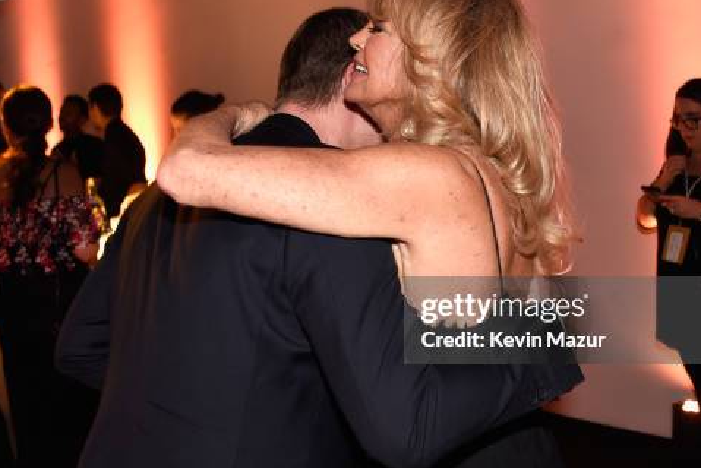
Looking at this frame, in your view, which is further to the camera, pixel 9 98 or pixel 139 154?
pixel 139 154

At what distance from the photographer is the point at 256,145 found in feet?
4.03

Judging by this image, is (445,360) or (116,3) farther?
(116,3)

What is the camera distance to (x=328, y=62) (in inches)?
58.5

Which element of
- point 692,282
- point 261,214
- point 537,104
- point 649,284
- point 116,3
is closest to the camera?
point 261,214

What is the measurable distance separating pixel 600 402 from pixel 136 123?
199 inches

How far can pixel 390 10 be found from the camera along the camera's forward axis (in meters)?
1.27

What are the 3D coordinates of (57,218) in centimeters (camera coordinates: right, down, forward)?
(-113, -6, 317)

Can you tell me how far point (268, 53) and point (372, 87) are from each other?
487 cm

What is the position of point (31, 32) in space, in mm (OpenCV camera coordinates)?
(-3706, -2338, 9471)

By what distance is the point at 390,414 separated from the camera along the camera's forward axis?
3.40 feet

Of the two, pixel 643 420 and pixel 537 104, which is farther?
pixel 643 420

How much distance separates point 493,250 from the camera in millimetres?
1145

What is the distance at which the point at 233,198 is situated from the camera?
1073 millimetres

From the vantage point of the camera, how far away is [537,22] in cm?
422

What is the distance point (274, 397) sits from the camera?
1171mm

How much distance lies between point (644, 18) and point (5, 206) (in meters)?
2.88

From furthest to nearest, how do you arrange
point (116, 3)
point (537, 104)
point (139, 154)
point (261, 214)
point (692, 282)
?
1. point (116, 3)
2. point (139, 154)
3. point (692, 282)
4. point (537, 104)
5. point (261, 214)

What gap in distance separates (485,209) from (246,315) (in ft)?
1.18

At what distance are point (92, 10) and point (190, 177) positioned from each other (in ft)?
25.0

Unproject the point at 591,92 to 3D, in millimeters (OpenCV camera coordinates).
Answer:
(1167, -683, 4033)

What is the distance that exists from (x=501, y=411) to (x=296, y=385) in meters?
0.29

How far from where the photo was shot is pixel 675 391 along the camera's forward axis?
388cm
